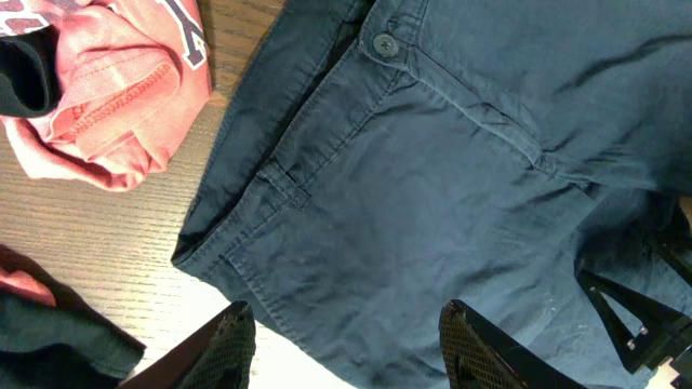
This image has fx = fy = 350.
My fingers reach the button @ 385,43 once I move 26 mm to the right, 59 mm up and 196 mm forward.
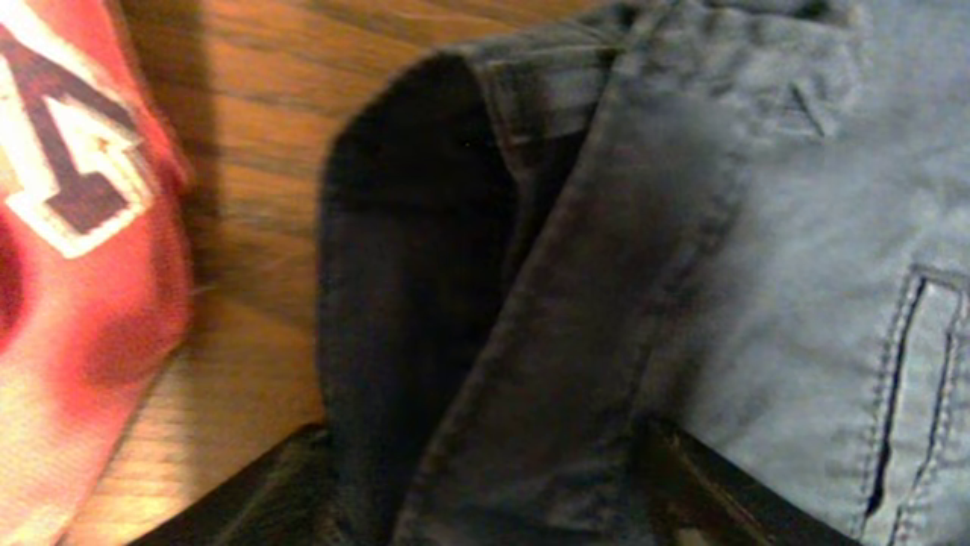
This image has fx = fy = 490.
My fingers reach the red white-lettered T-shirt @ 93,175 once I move 51 mm to the left, 56 mm up and 8 mm back.
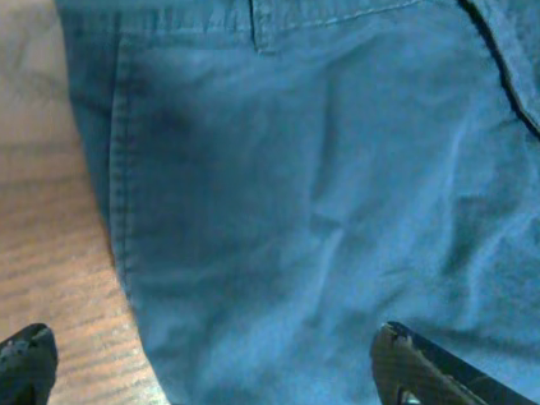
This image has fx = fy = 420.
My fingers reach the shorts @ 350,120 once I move 66 mm to the right, 17 mm up and 128 mm forward.
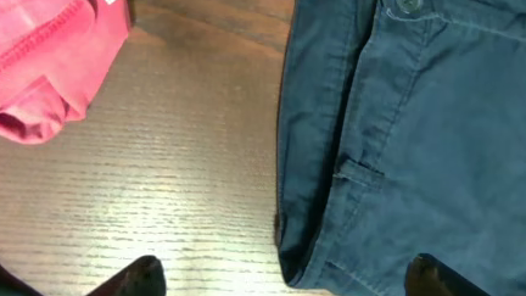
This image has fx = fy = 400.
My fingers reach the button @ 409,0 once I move 76 mm to the right, 40 mm up and 185 mm forward.
